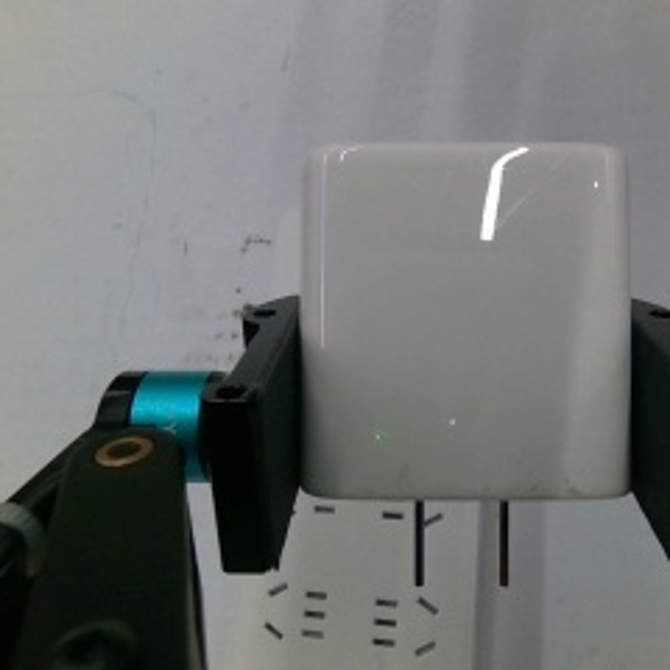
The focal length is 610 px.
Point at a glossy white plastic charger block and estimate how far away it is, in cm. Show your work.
Location: (464, 314)
Edge pixels: (466, 146), (466, 498)
Size in pixels = 498 - 146 = 352 px
Actual size ~ 4.6 cm
Depth = focal length * actual size / size in pixels = 610 * 4.6 / 352 = 8.0 cm
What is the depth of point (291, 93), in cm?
29.5
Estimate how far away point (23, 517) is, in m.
0.065
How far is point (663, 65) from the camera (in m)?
0.270
